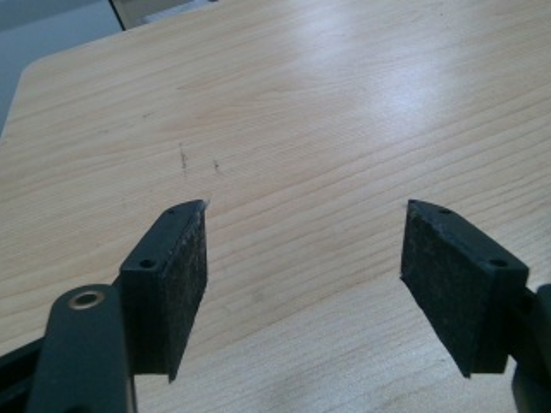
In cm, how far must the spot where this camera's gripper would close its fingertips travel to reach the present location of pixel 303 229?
8.7

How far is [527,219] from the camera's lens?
18.2cm

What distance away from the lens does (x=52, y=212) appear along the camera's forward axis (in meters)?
0.24

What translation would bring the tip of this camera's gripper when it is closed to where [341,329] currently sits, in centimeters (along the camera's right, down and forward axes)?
(2.1, 4.6, 4.8)

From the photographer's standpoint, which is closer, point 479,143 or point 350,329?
point 350,329

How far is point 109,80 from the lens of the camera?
360mm

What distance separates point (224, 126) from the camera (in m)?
0.28

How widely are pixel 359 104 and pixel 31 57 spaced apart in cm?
133.8

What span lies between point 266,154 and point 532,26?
238 mm

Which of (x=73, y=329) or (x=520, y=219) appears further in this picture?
(x=520, y=219)

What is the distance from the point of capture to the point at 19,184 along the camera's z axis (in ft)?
0.89

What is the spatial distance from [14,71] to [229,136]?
132.4 centimetres

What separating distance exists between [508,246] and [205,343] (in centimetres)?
14.6

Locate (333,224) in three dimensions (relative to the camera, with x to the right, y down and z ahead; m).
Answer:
(0.030, 0.010, 0.199)

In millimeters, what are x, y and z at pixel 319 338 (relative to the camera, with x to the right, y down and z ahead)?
(19, 56, 160)

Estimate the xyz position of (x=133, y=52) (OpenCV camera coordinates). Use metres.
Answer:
(-0.152, -0.164, 0.394)

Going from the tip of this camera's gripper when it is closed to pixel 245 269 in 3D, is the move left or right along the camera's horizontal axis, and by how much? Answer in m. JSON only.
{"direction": "left", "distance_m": 0.023}

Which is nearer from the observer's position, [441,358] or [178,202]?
[441,358]

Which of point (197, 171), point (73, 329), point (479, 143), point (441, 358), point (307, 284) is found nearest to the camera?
point (73, 329)

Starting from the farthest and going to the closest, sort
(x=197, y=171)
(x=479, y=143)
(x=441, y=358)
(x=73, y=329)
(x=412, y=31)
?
(x=412, y=31) > (x=197, y=171) > (x=479, y=143) > (x=441, y=358) > (x=73, y=329)

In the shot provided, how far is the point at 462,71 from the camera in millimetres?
271

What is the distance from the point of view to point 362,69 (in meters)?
0.29

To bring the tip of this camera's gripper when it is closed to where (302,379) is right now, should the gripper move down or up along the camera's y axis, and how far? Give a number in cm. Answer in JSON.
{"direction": "down", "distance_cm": 6.2}

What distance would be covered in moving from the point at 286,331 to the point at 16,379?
114mm

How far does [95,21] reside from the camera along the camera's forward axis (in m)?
1.20

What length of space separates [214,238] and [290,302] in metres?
0.06

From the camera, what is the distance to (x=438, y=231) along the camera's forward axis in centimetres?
7.5
